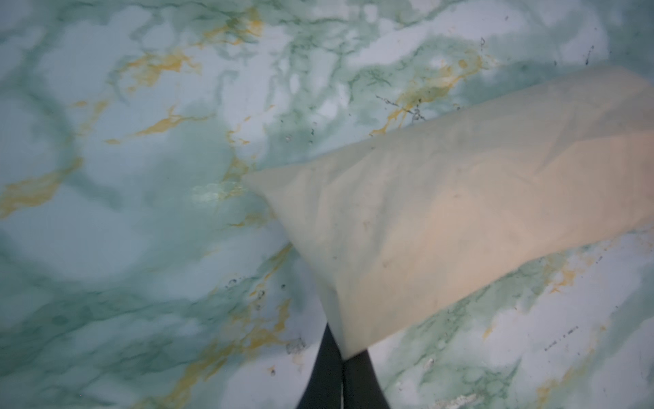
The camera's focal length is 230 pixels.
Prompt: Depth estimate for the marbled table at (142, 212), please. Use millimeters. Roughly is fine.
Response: 98 millimetres

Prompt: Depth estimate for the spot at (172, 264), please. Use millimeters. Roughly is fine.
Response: 101 millimetres

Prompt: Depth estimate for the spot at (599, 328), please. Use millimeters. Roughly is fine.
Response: 148 millimetres

